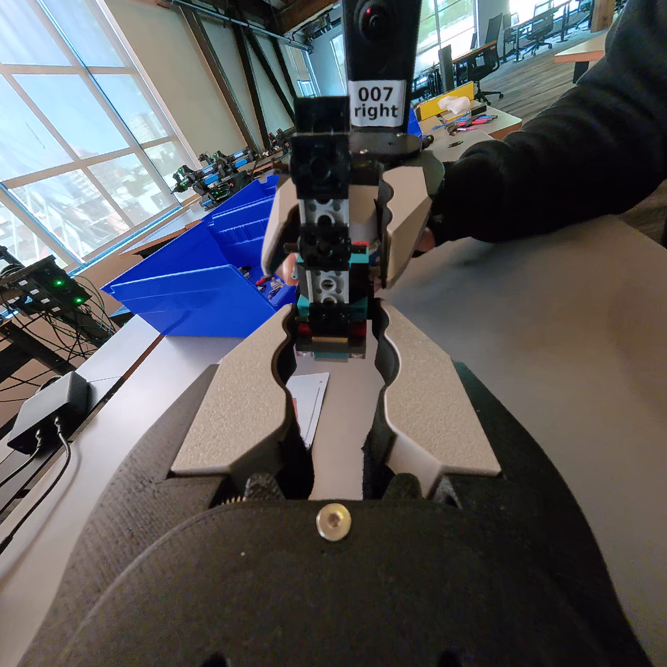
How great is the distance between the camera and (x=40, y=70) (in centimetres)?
241.4

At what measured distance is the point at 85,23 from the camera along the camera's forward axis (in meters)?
2.816

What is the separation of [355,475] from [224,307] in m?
0.218

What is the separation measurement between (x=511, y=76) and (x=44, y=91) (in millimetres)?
6346

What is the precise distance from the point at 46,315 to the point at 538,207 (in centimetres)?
171.7

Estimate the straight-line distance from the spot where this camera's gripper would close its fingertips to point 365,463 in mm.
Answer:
104

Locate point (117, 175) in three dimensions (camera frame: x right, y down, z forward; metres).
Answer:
(-2.238, -1.643, 2.905)

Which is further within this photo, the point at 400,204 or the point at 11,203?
the point at 11,203

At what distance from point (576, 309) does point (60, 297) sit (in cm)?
153.4

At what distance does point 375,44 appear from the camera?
16.7cm

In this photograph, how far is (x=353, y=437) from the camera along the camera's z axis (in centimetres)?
19.5

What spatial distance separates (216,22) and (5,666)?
7104mm

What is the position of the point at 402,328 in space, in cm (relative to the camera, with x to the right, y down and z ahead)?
(2.7, -0.2, 11.0)

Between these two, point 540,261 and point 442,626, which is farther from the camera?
point 540,261

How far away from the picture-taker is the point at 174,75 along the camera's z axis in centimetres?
372.9

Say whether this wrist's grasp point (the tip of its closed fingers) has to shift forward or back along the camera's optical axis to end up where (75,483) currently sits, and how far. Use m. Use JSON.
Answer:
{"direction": "forward", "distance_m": 0.112}

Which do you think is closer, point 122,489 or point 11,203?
point 122,489

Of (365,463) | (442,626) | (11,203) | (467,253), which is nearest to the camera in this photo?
(442,626)

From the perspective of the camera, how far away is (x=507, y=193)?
251 mm

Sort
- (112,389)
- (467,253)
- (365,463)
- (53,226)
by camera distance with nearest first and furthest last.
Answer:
(365,463), (467,253), (112,389), (53,226)

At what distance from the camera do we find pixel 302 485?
0.587ft

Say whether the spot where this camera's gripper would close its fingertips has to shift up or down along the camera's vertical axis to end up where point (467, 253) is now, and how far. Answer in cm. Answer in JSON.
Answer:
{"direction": "up", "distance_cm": 7.2}

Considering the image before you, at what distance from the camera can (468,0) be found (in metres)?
4.999

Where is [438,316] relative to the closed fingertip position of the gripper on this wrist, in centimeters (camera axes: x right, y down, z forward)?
(9.5, 0.1, 10.2)

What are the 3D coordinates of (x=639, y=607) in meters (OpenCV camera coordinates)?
(0.112, 0.100, 0.102)

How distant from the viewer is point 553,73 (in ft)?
13.293

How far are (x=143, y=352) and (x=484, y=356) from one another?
0.465 metres
